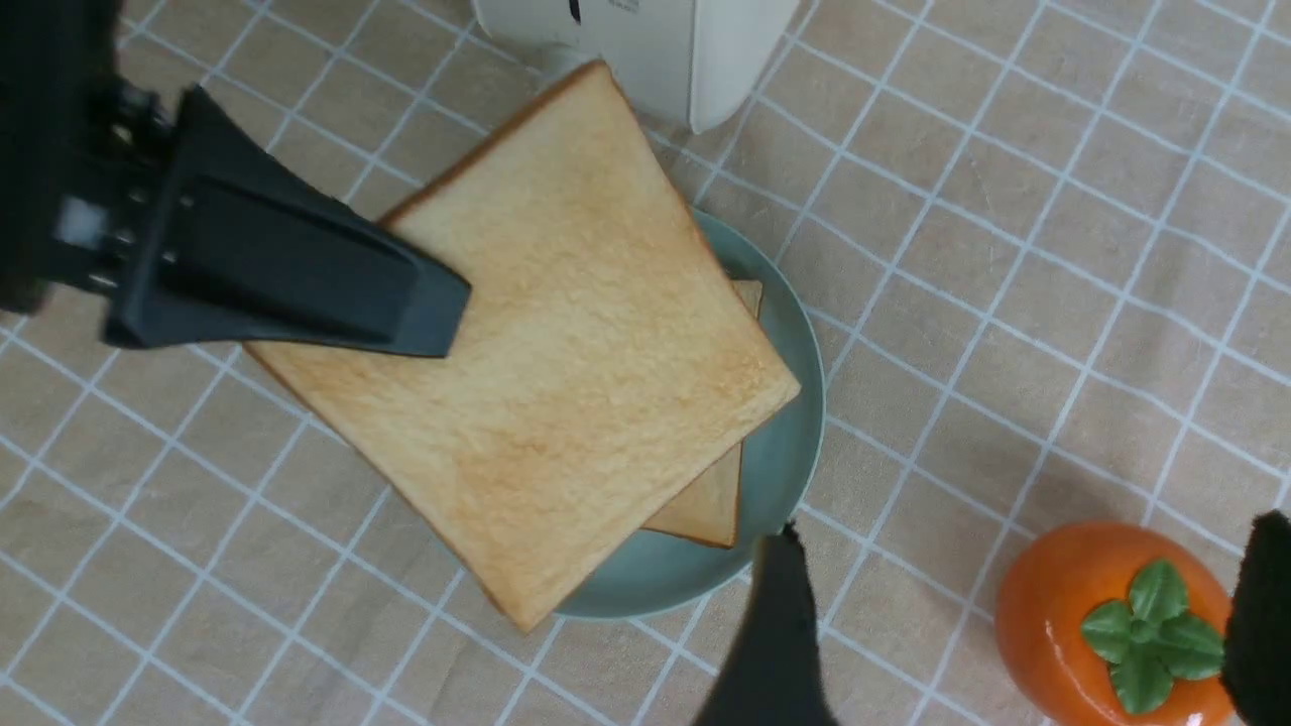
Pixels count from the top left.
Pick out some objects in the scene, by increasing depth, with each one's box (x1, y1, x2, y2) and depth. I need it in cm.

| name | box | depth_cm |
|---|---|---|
| orange persimmon | [995, 521, 1234, 726] | 33.4 |
| green plate | [558, 211, 825, 619] | 38.6 |

